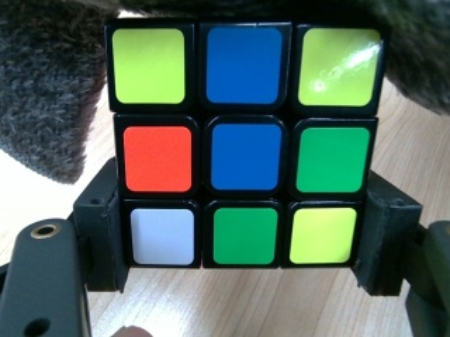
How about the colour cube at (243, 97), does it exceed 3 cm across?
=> yes
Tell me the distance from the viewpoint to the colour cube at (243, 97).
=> Its depth is about 6.9 cm.
